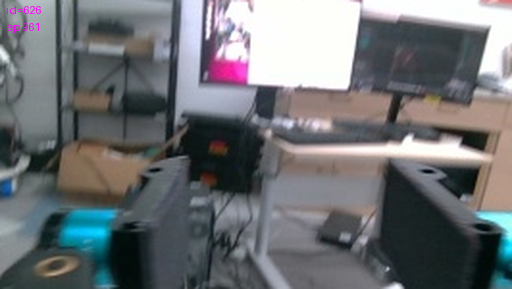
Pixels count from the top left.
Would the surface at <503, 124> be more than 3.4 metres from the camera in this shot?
no
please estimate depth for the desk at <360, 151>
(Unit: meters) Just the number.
1.37
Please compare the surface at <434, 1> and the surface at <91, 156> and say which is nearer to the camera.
surface at <91, 156>
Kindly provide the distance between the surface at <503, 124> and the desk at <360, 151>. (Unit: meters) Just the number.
1.61
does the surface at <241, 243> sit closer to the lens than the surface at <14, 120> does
yes
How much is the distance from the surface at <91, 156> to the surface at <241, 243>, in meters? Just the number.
0.94
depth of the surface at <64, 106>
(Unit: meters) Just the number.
2.67
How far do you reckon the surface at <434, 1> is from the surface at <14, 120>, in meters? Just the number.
2.93
